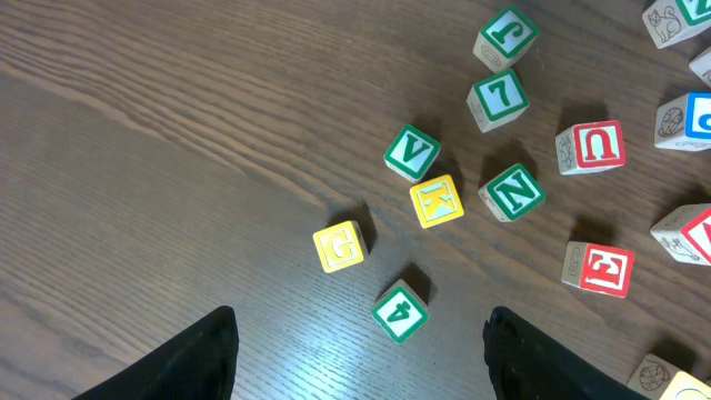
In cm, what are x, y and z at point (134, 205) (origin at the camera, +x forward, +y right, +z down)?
(31.5, -19.6, 0.4)

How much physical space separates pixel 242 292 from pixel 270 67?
19.0cm

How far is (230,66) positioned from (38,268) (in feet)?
0.83

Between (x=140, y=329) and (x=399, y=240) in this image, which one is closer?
(x=399, y=240)

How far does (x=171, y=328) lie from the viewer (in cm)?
30.2

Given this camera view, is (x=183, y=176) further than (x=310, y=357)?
Yes

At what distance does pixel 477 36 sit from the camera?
283 mm

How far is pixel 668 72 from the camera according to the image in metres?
0.26

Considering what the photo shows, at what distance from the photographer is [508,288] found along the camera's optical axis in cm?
26.6

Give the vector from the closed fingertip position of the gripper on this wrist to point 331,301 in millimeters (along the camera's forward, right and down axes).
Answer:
(189, -20, 46)

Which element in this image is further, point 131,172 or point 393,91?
point 131,172

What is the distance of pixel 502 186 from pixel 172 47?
0.30 m

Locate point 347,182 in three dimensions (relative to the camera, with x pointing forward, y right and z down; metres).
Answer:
(0.289, -0.009, -0.014)

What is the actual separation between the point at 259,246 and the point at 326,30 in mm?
188

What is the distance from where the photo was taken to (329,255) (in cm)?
25.7

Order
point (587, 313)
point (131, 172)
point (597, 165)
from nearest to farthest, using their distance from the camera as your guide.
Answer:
point (597, 165) < point (587, 313) < point (131, 172)

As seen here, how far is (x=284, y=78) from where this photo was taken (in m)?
0.30

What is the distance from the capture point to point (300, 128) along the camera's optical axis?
298mm

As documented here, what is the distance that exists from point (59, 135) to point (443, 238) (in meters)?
0.36

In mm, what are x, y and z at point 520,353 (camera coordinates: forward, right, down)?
(76, 34, 32)

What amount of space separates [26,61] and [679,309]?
0.59 meters

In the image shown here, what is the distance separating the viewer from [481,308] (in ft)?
0.88

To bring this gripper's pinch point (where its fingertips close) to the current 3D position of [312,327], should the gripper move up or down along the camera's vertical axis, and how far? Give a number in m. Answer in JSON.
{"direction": "down", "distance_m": 0.067}

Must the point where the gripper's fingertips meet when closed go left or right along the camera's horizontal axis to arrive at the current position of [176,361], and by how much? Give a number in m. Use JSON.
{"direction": "left", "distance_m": 0.033}

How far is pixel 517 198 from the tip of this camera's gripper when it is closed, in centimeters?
18.4

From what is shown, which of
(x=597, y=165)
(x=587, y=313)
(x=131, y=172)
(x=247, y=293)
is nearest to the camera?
(x=597, y=165)

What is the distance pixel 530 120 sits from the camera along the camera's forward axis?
0.894 feet
